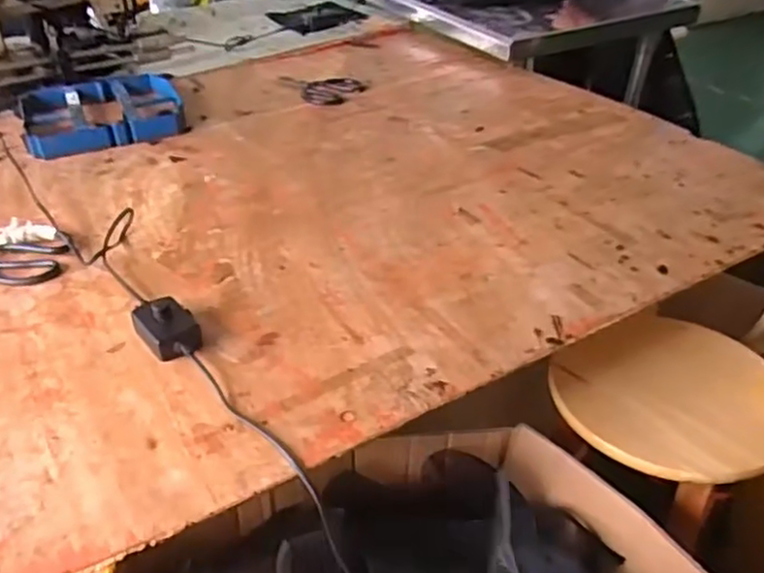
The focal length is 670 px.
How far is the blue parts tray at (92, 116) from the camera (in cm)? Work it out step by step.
Opposite edges: (23, 127), (182, 101)
Physical span ≈ 27.8 cm
Apparent span = sqrt((182 - 23)^2 + (127 - 101)^2) = 161 px
Depth = focal length * physical span / apparent span = 670 * 27.8 / 161 = 115.7 cm
